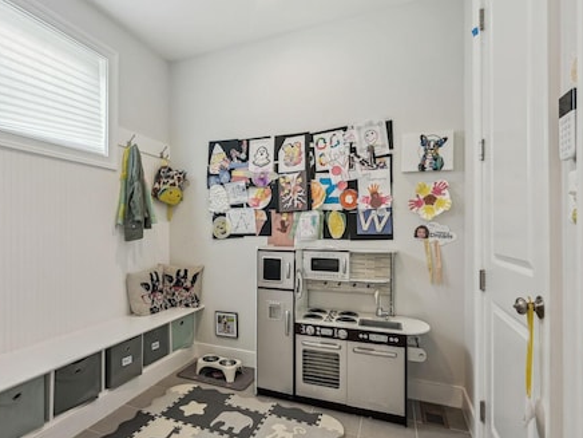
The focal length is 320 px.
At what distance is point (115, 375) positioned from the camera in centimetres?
197

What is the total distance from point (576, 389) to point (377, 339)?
4.25ft

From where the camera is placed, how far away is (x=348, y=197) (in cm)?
272

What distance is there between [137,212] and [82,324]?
3.16ft

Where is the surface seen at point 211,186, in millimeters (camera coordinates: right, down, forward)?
(-790, -307, 3039)

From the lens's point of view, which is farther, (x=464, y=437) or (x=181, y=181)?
(x=181, y=181)

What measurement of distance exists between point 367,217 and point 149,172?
6.55 feet

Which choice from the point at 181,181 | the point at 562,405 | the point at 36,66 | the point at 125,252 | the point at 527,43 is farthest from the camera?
the point at 181,181

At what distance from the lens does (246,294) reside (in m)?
2.93

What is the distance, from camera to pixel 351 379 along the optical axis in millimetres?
2228

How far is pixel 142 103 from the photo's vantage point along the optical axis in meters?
2.87

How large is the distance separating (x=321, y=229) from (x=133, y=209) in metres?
1.59

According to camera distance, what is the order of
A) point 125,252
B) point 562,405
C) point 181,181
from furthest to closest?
point 181,181
point 125,252
point 562,405

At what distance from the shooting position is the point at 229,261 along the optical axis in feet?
9.81

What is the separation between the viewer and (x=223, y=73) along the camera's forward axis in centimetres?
311

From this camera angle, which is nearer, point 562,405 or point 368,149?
point 562,405

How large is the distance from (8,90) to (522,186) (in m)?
2.70

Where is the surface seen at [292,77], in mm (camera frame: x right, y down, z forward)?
(-29, -1237, 2927)

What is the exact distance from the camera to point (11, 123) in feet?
5.72

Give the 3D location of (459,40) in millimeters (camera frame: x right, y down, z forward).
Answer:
(1145, -1255, 2595)

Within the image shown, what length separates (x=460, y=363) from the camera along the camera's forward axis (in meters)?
2.48

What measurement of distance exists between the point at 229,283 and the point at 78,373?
58.1 inches

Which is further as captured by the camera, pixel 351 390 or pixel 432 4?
pixel 432 4
